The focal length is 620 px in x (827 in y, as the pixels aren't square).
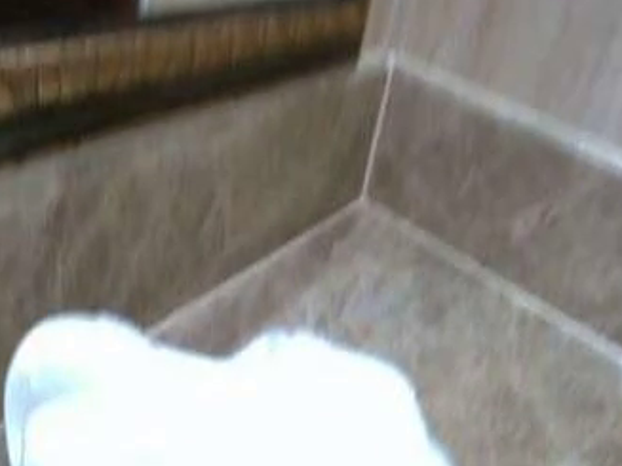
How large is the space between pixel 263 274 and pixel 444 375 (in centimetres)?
15.8

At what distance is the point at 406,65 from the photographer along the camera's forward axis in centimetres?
63.8

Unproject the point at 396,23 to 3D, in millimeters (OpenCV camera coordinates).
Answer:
(77, -147, 628)

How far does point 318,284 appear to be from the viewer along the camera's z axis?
54.9cm

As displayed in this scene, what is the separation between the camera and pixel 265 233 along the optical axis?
0.53 meters

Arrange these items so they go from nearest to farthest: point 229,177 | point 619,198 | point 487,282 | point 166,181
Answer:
point 166,181
point 229,177
point 619,198
point 487,282

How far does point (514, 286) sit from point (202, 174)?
1.089 ft

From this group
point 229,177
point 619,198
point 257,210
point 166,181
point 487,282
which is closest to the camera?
point 166,181

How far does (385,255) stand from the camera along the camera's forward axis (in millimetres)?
623

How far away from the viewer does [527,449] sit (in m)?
0.46

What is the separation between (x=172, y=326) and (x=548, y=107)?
0.36 m

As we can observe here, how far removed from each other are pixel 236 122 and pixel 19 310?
0.618 feet

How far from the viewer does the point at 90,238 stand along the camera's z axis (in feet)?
1.16

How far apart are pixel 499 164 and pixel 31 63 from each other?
442 millimetres

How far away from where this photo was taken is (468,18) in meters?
0.62

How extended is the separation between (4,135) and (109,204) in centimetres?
8.1

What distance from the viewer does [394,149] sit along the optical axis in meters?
0.66

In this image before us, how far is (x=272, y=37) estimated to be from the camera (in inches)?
17.69

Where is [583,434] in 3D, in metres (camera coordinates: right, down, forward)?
(0.202, 0.116, 0.496)

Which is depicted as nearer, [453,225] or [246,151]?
[246,151]

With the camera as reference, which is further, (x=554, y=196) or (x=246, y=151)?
(x=554, y=196)

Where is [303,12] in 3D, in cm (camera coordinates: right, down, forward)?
(-0.8, -12.0, 47.5)

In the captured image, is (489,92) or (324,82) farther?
(489,92)
